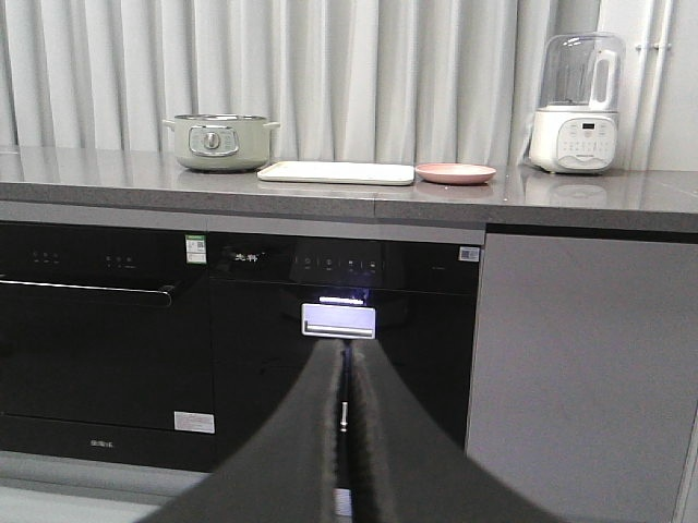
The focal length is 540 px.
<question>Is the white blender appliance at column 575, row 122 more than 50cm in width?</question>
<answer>no</answer>
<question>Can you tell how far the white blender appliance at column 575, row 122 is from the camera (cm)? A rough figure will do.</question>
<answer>Somewhere near 141cm.</answer>
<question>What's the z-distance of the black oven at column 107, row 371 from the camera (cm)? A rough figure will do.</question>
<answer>I'd estimate 131cm.</answer>
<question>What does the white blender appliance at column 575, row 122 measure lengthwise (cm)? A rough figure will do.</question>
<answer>Estimated 36cm.</answer>
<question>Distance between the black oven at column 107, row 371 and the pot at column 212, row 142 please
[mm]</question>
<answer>Close to 609mm.</answer>
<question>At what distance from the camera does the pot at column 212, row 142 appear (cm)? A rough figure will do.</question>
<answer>Somewhere near 133cm.</answer>
